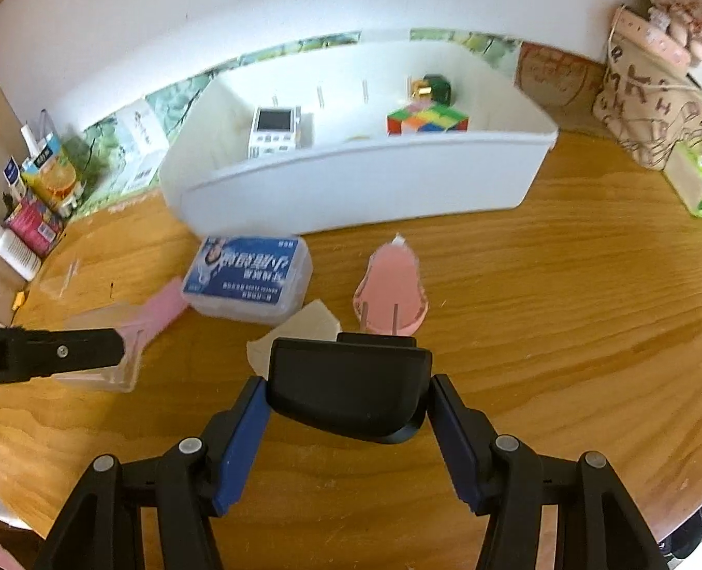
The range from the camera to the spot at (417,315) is twenty centimetres.
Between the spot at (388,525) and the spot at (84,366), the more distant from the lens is the spot at (388,525).
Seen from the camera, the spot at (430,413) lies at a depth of eleven centimetres.
